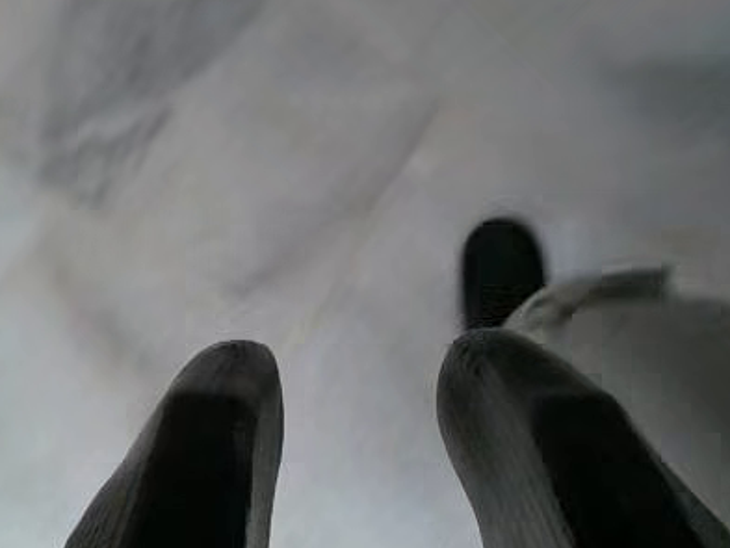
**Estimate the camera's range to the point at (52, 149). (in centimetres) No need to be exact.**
69 cm

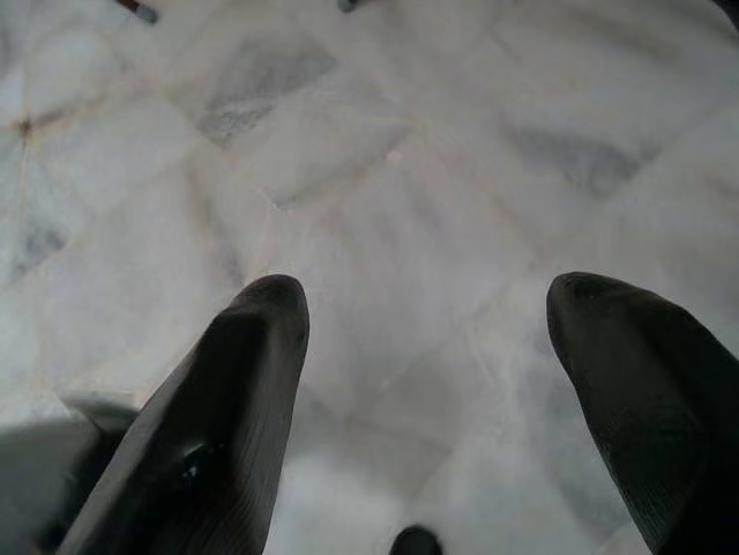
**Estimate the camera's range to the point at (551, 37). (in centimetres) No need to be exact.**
81 cm

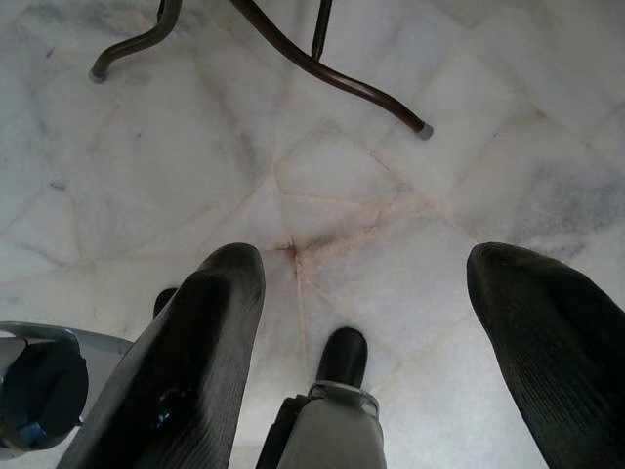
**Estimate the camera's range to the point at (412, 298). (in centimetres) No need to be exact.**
65 cm

